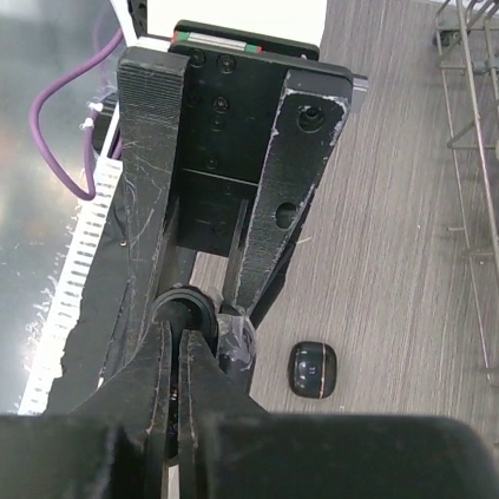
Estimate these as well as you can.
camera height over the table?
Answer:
18.1 inches
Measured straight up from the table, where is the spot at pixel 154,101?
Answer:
12.9 inches
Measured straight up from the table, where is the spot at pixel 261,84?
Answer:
12.8 inches
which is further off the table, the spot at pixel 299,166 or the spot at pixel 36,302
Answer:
the spot at pixel 299,166
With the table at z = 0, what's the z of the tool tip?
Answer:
12.2 inches
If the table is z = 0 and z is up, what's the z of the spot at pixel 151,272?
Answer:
11.6 inches
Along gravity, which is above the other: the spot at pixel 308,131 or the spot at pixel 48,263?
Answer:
the spot at pixel 308,131
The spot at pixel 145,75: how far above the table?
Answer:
13.1 inches
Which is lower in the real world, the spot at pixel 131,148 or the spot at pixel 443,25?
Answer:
the spot at pixel 443,25
